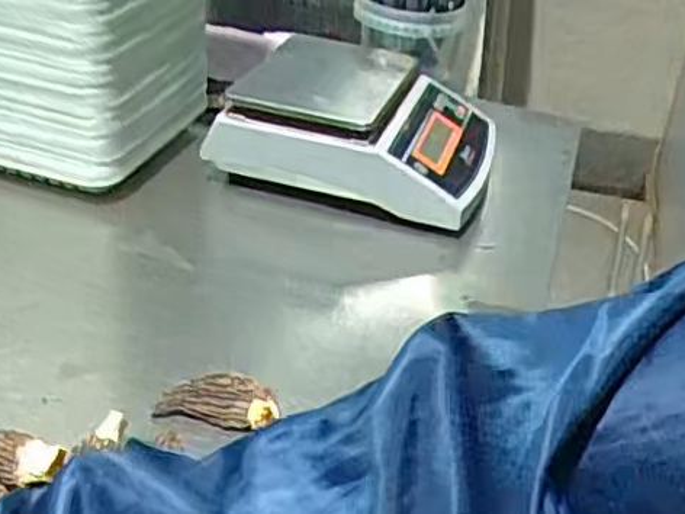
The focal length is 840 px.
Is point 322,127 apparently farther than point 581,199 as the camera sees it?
No

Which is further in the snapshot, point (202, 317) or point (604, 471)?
point (202, 317)

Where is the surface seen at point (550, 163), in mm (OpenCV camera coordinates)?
(216, -97, 866)

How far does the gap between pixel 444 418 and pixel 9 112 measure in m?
0.592

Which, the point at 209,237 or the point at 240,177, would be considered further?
the point at 240,177

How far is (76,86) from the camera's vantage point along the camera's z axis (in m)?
0.692

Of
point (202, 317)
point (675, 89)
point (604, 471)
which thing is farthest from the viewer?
point (675, 89)

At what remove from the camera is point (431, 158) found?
762 mm

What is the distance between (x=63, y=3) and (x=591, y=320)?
21.80 inches

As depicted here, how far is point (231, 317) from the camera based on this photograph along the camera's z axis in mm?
637

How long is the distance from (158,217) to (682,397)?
1.805ft

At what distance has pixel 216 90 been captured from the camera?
899 mm

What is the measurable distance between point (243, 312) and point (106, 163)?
0.198 meters

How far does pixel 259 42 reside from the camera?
1004mm

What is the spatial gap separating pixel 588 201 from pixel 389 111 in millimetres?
1458

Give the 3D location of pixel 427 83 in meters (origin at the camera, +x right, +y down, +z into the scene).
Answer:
(0.086, -0.176, 0.856)

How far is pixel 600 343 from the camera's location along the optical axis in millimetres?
239

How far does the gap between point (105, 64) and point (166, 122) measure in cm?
7.6

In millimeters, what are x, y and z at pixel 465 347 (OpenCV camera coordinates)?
(39, 28, 264)

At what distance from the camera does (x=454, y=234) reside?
75.3 cm

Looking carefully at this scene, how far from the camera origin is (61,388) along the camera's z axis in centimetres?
55.9

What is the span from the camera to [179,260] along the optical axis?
68.4cm

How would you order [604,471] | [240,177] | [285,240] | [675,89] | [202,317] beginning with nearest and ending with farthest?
1. [604,471]
2. [202,317]
3. [285,240]
4. [240,177]
5. [675,89]
